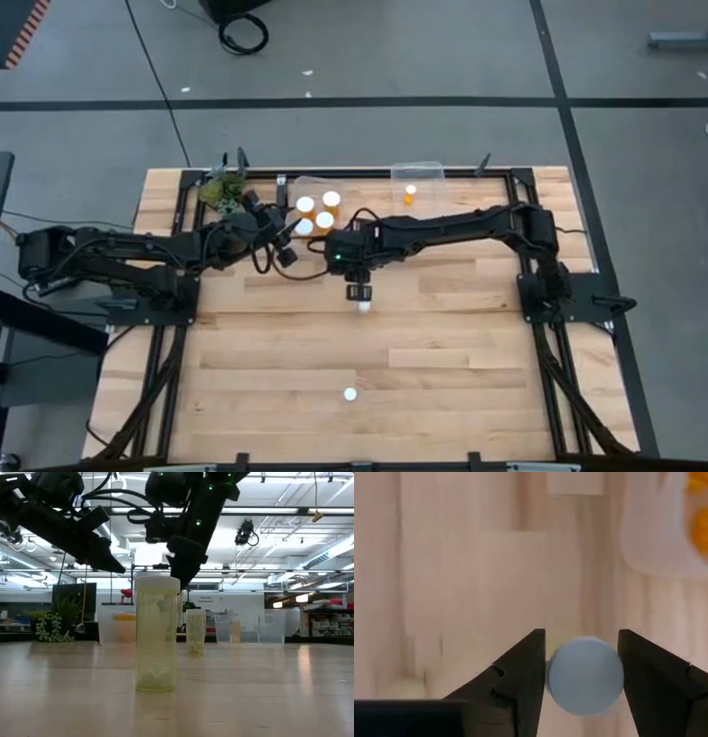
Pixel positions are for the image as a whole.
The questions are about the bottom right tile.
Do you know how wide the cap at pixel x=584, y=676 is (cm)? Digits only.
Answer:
2.4
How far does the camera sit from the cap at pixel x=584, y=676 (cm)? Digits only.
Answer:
8.5
